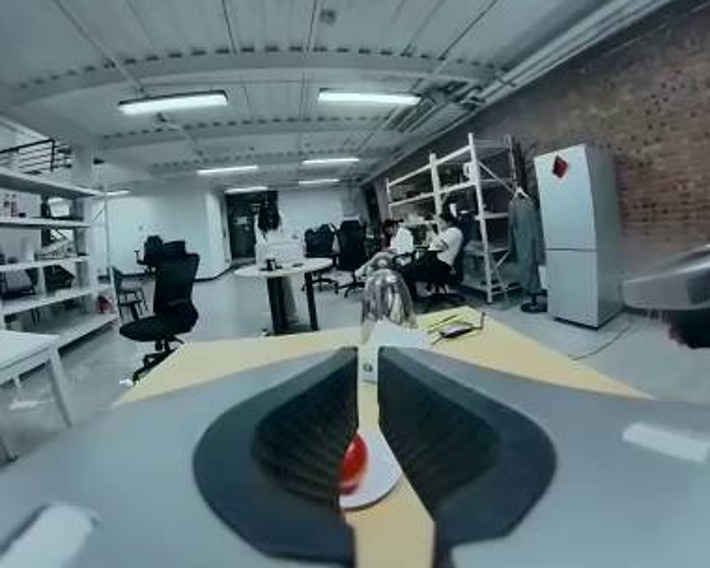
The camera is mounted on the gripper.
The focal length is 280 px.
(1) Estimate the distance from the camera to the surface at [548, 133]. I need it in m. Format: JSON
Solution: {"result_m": 2.36}
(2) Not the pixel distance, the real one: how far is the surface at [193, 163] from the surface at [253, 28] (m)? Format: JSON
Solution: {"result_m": 3.45}
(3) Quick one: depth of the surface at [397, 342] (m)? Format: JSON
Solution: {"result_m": 0.62}
